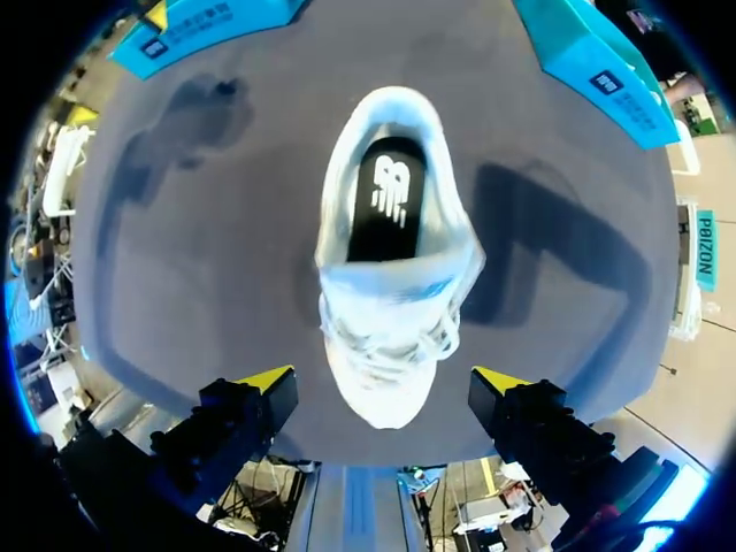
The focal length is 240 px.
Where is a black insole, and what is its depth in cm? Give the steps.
Location: (389, 196)
Opposite edges: (355, 197), (420, 205)
Size in the image = √((420 − 355)² + (205 − 197)²) = 65 px
Real size ≈ 5.4 cm
Depth = focal length × real size ÷ size in the image = 240 × 5.4 ÷ 65 = 19.9 cm
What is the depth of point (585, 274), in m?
0.261
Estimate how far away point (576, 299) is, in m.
0.264
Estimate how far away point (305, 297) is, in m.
0.238
